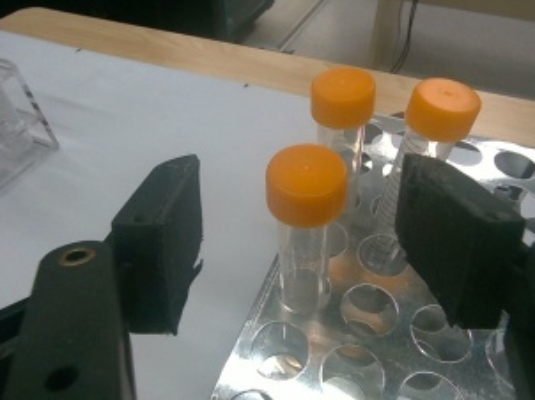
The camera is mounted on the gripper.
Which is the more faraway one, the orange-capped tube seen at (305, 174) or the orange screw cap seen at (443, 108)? The orange screw cap.
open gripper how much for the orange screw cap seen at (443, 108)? Around 19 mm.
